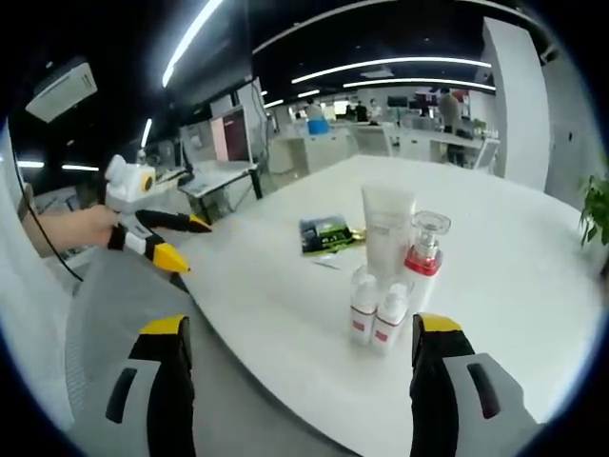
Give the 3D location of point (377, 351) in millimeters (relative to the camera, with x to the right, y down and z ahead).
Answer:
(100, 160, 217)

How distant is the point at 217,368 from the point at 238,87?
2.410 feet

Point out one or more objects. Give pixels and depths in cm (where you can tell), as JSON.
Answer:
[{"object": "tall white tube", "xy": [388, 228], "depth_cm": 20.0}, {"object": "red band", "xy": [422, 266]}]

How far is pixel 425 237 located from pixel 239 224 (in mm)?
553

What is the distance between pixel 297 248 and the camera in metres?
0.455

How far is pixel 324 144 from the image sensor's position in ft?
8.940

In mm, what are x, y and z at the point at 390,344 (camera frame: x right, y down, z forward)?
(104, 133, 192)

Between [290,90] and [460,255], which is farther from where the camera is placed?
[290,90]

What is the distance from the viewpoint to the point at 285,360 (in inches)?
9.13

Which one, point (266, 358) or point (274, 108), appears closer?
point (266, 358)

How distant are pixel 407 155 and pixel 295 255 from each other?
7.375 feet

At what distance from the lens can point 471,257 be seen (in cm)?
30.5

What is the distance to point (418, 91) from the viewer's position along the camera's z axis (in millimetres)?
3290

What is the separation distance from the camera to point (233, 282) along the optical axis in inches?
15.34

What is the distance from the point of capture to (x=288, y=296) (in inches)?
13.22

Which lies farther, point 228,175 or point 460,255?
point 228,175

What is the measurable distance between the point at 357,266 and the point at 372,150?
6.471ft

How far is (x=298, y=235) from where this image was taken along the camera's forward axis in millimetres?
502
